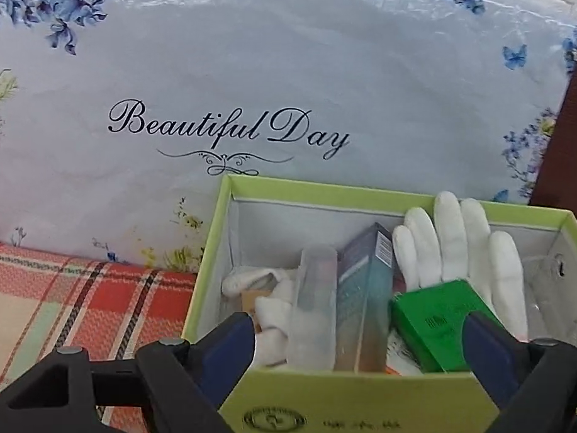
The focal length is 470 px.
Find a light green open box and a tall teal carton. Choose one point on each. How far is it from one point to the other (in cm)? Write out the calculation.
Light green open box: at (364, 399), depth: about 23.2 cm
Tall teal carton: at (360, 302), depth: about 29.1 cm
Difference across the image: about 4.1 cm
Depth difference = 29.1 - 23.2 = 5.9 cm
Distance = sqrt(difference across the image^2 + depth difference^2) = sqrt(4.1^2 + 5.9^2) = 7.2 cm
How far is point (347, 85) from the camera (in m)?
0.307
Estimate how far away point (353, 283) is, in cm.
31.1
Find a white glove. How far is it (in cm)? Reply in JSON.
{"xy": [459, 245], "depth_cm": 34.2}
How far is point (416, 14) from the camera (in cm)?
28.3
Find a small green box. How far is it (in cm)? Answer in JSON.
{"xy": [436, 314], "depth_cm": 29.7}
